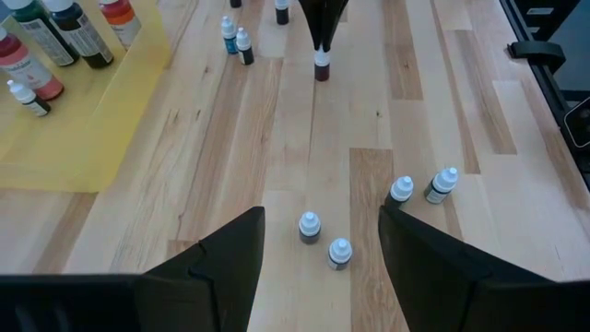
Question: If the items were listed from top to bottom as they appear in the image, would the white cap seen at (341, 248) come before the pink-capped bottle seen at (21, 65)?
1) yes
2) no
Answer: 2

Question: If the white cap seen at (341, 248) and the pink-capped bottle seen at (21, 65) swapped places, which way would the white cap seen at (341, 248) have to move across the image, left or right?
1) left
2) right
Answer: 1

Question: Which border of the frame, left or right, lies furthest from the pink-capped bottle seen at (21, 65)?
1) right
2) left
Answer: 1

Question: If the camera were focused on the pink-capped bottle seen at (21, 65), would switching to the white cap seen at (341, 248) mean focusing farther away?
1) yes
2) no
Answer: 2

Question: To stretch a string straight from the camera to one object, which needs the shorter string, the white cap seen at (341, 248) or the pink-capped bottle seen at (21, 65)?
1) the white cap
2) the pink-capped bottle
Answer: 1

